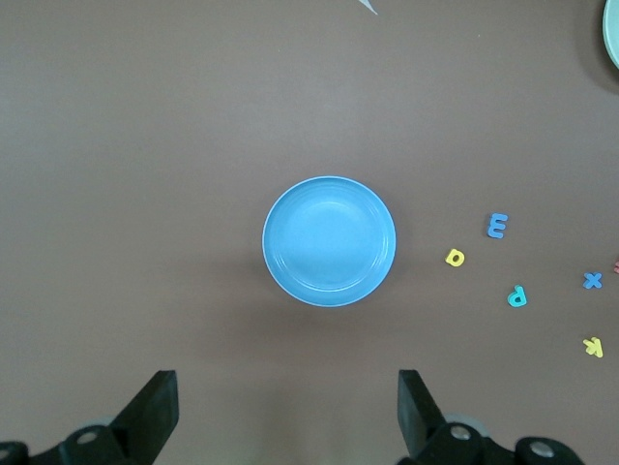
- Can I get the width of the blue plate (inches)? Answer in JSON.
- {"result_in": 7.8}
- Guess how far the blue plate is from the lens. Measure in inches. Answer in JSON.
- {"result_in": 22.6}
